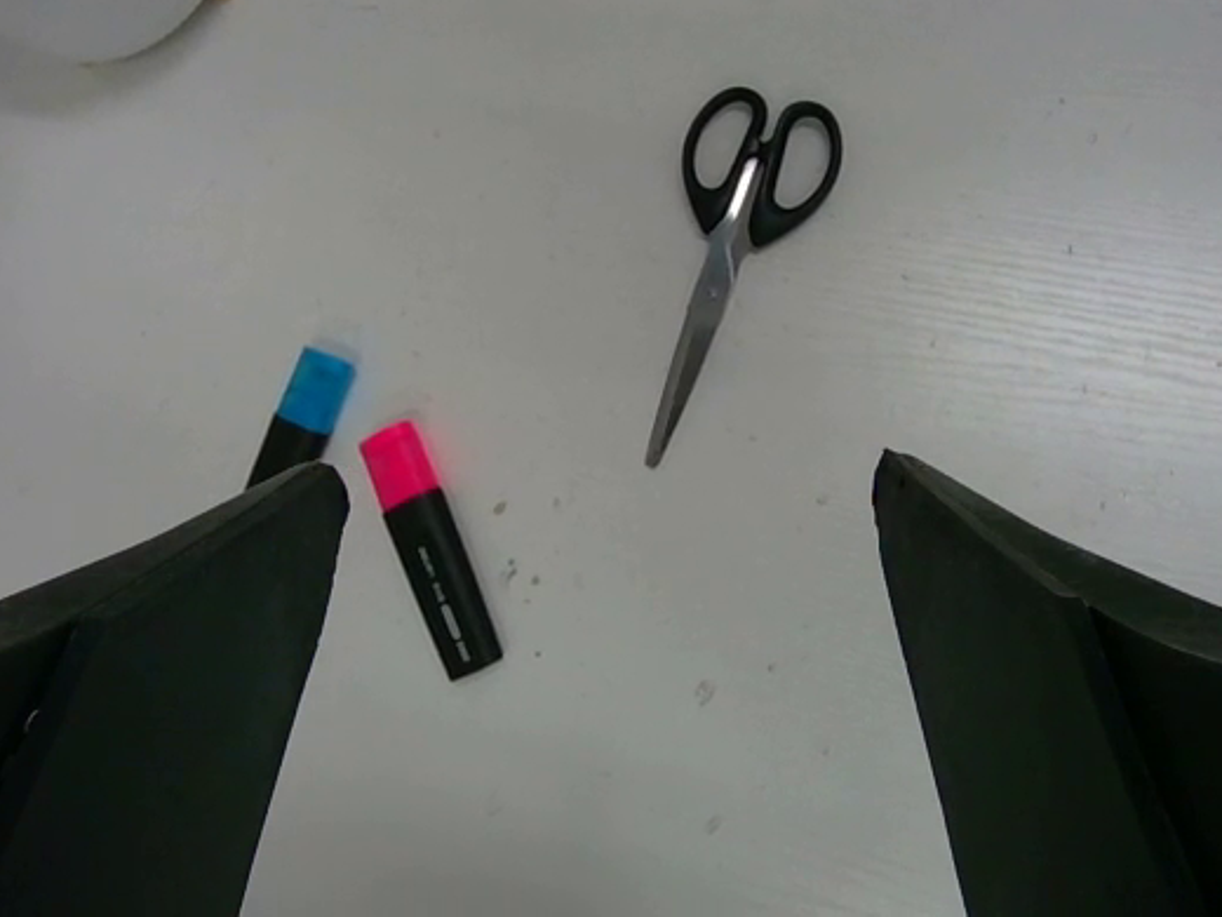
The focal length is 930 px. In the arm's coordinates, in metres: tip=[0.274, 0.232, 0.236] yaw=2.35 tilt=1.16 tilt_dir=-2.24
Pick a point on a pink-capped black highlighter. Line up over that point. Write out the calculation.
Pink-capped black highlighter: at (417, 516)
Where the gripper would land: (783, 556)
Offset right in the image ≈ -0.142 m
Offset up in the image ≈ 0.018 m
Image right, in the arm's axes = (cos(yaw), sin(yaw)) = (cos(2.35), sin(2.35)) = (-0.703, 0.711)
Image up, in the arm's axes = (-sin(yaw), cos(yaw)) = (-0.711, -0.703)
Move = offset right × image right + offset up × image up = -0.142 × (-0.703, 0.711) + 0.018 × (-0.711, -0.703) = (0.087, -0.114) m
New position = tip + move = (0.274, 0.232) + (0.087, -0.114) = (0.361, 0.118) m
Length of the move = √(0.087² + (-0.114)²) = 0.143 m
Already lined up (within 0.02 m)? 0.143 ≥ 0.02, so no
